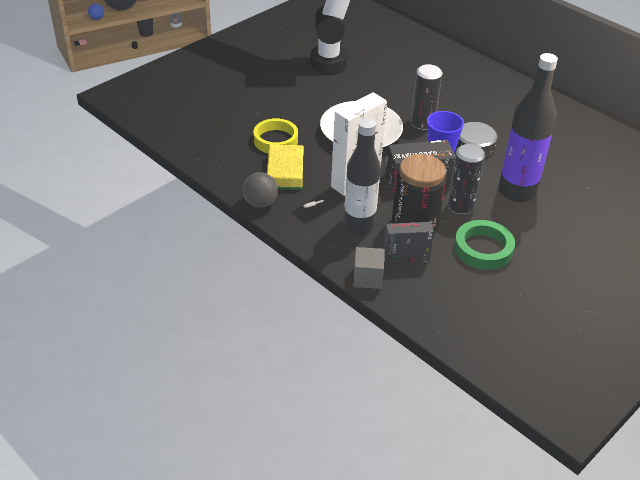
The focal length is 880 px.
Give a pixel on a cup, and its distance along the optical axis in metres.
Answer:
(445,127), 1.812 metres

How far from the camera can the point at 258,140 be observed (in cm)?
180.3

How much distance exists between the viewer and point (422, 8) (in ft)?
7.233

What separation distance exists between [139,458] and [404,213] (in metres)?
0.908

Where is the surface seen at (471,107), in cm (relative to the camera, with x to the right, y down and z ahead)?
(33.7, -29.4, 195.2)

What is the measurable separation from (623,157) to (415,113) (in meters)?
0.443

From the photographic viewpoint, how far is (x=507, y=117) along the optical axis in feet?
6.327

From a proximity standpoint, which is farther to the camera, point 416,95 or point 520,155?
point 416,95

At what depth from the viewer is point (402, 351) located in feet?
7.520

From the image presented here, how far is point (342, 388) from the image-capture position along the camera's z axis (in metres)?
2.199

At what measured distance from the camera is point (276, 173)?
171.2 centimetres

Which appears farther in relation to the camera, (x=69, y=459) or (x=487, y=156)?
(x=69, y=459)

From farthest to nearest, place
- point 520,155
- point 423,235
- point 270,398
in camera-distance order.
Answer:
point 270,398, point 520,155, point 423,235

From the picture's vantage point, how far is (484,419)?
2143 mm

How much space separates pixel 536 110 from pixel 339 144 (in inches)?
14.32

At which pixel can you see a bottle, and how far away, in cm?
(362,181), 155.3 cm

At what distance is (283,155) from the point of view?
1.755 metres

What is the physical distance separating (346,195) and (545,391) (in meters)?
0.493

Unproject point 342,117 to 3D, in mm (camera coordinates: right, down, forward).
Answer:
(41, -224, 1604)
